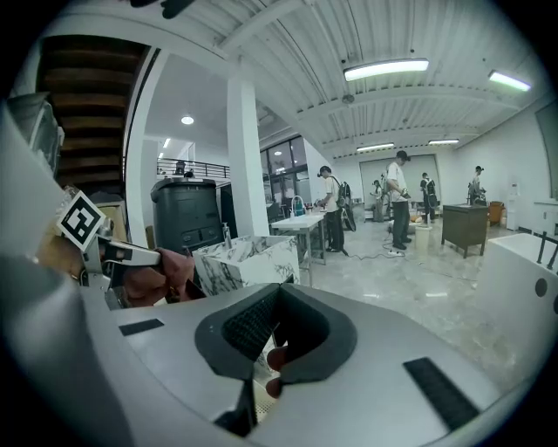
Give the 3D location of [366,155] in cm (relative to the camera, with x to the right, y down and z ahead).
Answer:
(325.7, -239.4, 425.5)

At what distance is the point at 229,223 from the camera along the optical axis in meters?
1.400

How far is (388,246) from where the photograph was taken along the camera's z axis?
6.982 ft

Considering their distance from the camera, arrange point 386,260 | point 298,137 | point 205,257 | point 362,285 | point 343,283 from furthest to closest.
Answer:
1. point 298,137
2. point 386,260
3. point 343,283
4. point 362,285
5. point 205,257

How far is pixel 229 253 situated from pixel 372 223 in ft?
16.611

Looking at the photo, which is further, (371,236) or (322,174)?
(371,236)

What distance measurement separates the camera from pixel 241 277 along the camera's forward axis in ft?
1.455

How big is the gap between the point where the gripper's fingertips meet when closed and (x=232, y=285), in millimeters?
480

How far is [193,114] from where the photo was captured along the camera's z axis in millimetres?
3131

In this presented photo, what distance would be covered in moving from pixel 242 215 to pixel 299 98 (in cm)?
232.9

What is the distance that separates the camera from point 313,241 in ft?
8.172

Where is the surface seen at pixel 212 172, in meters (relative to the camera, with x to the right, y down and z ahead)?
(-3.227, -2.154, 5.579)

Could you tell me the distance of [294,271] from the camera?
30.57 inches

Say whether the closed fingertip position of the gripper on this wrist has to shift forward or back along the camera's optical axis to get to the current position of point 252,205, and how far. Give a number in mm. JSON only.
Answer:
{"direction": "forward", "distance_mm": 1019}

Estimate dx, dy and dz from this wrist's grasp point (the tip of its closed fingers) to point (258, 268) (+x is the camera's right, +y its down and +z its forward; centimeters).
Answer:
(-8.7, 15.3, 41.4)

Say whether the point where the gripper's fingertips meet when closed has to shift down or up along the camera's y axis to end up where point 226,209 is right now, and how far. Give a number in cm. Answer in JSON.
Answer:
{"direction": "up", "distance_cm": 15.0}

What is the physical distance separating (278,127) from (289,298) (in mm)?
7158

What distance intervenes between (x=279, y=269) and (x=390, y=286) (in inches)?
54.87

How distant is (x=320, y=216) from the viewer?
6.031 ft

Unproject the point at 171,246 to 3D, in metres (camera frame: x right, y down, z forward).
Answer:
(-0.841, 0.215, 0.826)

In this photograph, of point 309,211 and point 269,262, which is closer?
point 269,262

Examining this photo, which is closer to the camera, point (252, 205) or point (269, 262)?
point (269, 262)

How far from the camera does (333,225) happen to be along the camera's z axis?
2.358 m

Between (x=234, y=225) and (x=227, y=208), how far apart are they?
21.5 centimetres

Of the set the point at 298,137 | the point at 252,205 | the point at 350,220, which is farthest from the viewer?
the point at 298,137

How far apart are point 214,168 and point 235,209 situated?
5.631 m

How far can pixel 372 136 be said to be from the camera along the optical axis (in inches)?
121.48
